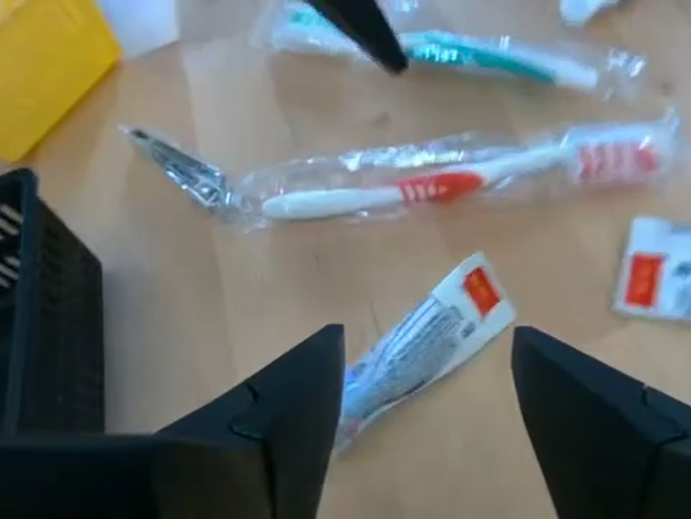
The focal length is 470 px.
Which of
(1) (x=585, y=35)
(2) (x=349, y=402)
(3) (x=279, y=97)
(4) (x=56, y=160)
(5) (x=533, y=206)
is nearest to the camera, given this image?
(2) (x=349, y=402)

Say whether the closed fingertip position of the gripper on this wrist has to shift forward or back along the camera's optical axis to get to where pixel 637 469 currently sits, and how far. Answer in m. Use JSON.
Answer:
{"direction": "back", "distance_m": 0.050}

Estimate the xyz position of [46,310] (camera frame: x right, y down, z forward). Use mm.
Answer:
(-101, 17, 166)

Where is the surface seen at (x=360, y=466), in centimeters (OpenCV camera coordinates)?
(0.5, 7.0, 15.6)

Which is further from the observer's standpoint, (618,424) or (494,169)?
(494,169)

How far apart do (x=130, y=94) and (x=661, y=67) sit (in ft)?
0.889

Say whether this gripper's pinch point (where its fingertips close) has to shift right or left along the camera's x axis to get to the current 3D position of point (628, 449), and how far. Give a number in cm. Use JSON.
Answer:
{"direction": "right", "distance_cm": 1.9}

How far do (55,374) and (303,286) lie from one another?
88 mm

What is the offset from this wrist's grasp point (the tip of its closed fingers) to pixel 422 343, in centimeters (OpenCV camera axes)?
(0.5, 0.6, 3.6)

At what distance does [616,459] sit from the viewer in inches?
2.45

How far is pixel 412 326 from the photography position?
14.5 centimetres

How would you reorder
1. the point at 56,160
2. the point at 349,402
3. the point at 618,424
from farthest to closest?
the point at 56,160 > the point at 349,402 > the point at 618,424

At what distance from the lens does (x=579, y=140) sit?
0.170 m

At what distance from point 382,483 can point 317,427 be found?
8.4 centimetres

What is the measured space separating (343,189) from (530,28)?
0.406ft

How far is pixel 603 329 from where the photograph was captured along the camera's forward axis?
0.498 feet

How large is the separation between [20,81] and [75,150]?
0.039m

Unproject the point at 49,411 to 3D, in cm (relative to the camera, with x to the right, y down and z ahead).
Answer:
(-9.1, 4.7, 15.1)

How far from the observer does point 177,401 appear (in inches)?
7.26

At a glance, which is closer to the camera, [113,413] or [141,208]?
[113,413]

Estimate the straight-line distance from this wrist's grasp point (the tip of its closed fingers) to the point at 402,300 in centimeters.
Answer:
6.9

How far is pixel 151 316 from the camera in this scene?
205 mm

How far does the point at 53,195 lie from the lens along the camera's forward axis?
254 mm

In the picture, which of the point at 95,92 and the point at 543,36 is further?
the point at 95,92

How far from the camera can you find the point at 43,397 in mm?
150

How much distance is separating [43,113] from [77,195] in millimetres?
58

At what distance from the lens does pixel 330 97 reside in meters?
0.232
